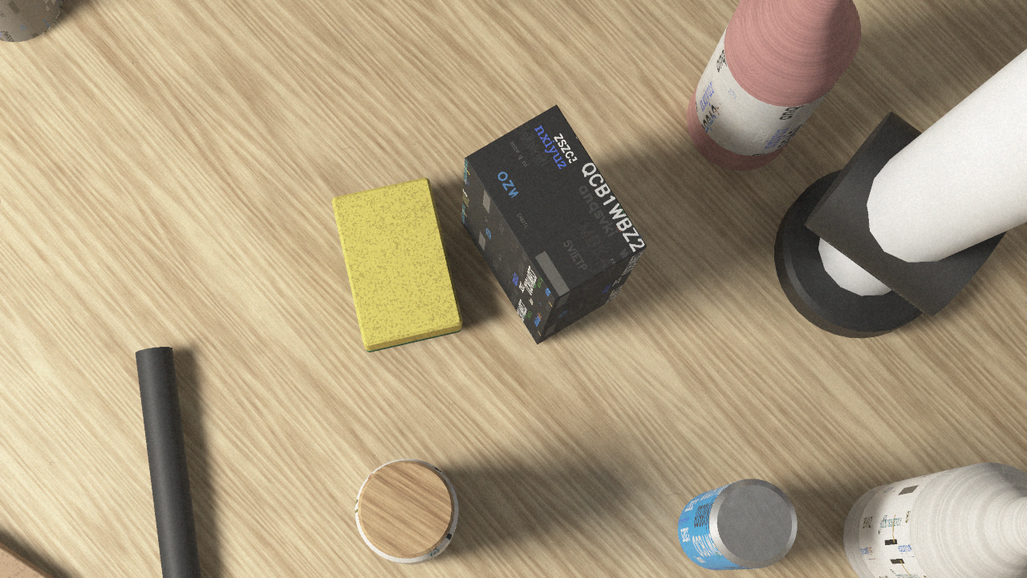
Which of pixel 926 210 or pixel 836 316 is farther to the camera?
pixel 836 316

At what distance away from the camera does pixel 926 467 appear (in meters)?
1.063

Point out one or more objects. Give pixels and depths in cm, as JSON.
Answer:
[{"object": "sponge", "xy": [397, 264], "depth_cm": 103.9}, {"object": "box", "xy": [548, 224], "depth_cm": 90.9}]

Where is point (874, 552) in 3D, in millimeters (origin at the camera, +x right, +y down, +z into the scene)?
(229, 167, 980)

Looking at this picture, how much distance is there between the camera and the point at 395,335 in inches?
40.55

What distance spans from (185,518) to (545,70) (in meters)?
0.399

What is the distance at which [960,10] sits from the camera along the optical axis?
1.126 meters

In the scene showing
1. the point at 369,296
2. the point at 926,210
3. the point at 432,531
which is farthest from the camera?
the point at 369,296

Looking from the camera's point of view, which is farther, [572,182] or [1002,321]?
[1002,321]

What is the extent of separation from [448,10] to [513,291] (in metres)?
0.222

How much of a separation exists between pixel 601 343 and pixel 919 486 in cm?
24.7

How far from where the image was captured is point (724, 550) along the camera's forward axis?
914 mm

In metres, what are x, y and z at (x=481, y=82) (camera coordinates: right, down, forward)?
(-0.023, -0.147, 1.100)

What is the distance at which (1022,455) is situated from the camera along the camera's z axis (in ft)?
3.501

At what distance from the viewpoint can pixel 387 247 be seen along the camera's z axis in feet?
3.415

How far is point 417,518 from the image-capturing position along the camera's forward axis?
35.98 inches

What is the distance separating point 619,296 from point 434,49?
0.726ft

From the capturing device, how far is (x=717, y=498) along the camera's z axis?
36.28 inches
